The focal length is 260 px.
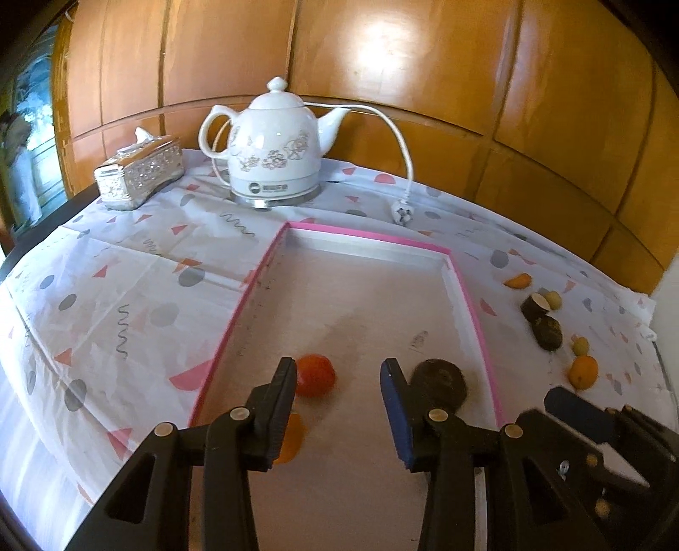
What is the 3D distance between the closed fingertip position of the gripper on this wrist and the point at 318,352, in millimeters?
59

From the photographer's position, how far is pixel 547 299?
287mm

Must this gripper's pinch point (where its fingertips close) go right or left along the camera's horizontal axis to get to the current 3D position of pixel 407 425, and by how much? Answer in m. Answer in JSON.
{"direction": "right", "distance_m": 0.022}

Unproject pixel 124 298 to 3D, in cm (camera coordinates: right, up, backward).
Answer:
(-21.6, -0.3, -20.0)

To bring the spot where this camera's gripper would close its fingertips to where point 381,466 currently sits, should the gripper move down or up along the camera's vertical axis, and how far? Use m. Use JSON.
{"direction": "down", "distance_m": 0.069}

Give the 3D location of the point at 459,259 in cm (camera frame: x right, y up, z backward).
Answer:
(15.4, 4.5, -30.0)

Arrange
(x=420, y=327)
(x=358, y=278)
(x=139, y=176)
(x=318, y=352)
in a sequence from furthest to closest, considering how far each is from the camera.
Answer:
(x=139, y=176) > (x=358, y=278) > (x=420, y=327) > (x=318, y=352)

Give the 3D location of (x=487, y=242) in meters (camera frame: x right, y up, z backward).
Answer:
(0.243, 0.086, -0.364)

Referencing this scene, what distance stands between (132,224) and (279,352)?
33.6 cm

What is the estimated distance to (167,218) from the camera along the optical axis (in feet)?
1.027

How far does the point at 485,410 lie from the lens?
5.78 inches

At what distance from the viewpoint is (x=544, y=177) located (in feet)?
1.124

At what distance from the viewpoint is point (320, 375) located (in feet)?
0.501

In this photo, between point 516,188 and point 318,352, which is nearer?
point 318,352

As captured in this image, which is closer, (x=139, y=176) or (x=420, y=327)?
(x=420, y=327)

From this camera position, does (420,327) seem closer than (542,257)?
Yes

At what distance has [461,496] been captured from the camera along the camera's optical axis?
0.042 meters

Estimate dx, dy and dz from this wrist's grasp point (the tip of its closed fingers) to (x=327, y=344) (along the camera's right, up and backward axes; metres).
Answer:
(-0.007, -0.002, -0.063)

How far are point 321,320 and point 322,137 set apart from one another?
0.906ft

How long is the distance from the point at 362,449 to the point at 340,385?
4.8cm

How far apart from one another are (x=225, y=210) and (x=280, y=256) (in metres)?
0.142

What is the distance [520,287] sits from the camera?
0.294m

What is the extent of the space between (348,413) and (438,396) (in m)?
0.059

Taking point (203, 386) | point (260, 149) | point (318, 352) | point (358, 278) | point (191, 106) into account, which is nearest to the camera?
point (203, 386)

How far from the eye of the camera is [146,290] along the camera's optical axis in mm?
211

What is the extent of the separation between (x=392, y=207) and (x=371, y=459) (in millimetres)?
325

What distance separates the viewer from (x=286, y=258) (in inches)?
10.25
